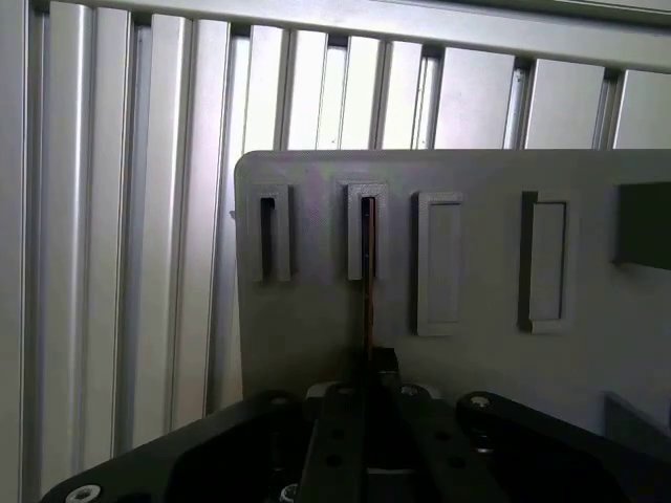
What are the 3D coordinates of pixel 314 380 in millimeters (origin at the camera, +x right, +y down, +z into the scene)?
(-9, 53, 175)

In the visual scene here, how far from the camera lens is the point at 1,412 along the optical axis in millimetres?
180

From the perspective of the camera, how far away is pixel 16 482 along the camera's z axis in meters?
0.183

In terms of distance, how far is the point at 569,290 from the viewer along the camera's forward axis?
0.557ft

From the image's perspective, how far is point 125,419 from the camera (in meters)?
0.183

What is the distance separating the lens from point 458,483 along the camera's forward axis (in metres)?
0.073

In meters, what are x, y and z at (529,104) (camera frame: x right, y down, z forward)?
(0.082, -0.065, 0.175)

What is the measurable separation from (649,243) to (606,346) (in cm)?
4.9

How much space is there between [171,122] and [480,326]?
155 millimetres

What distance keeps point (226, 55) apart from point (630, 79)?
171 mm

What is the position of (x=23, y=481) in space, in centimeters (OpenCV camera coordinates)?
(-14.0, 10.1, 18.4)

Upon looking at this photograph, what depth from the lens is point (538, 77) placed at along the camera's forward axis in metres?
0.173

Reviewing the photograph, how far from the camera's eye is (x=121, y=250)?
174mm

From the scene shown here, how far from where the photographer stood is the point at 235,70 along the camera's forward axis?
0.169m

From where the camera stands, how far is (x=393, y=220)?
0.168 meters

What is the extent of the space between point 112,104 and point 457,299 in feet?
0.533

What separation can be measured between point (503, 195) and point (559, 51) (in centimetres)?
6.6

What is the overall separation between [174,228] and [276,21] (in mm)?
95
